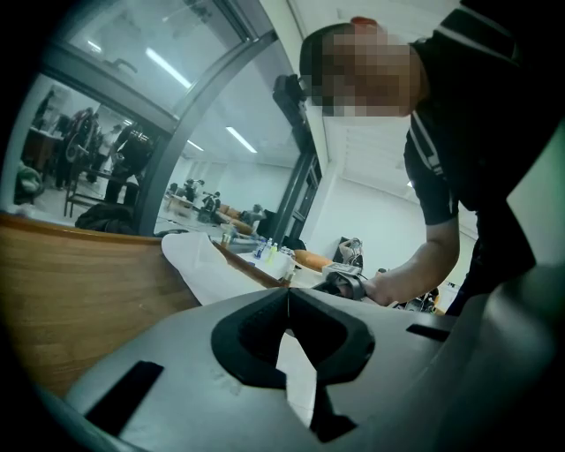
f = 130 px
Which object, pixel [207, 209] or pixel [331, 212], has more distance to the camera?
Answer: Pixel [331, 212]
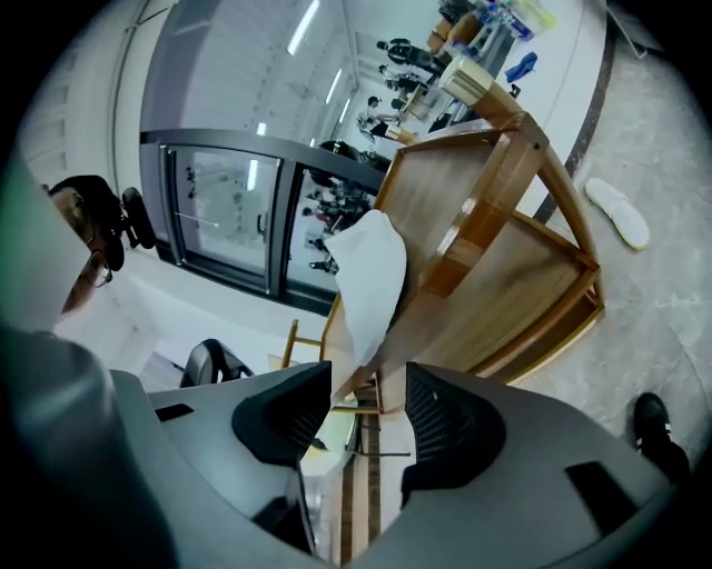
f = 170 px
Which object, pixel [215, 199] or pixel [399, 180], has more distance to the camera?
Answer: Pixel [215, 199]
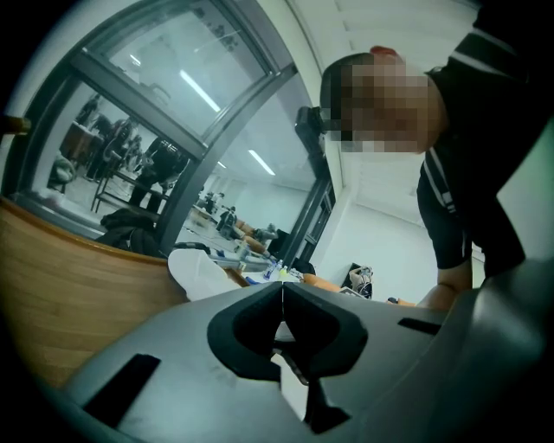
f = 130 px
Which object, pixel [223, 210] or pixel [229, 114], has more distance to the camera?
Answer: Pixel [223, 210]
